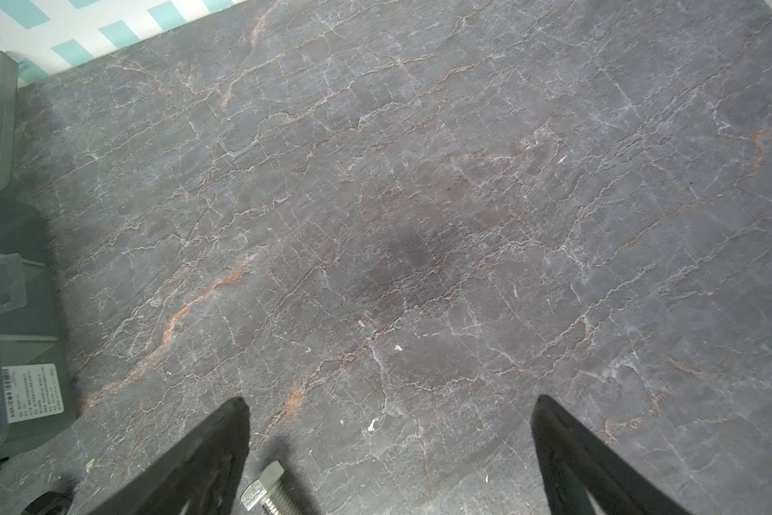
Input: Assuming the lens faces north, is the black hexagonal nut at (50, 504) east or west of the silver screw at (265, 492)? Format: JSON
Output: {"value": "west"}
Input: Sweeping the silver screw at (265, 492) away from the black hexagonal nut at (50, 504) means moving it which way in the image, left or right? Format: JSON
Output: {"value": "right"}
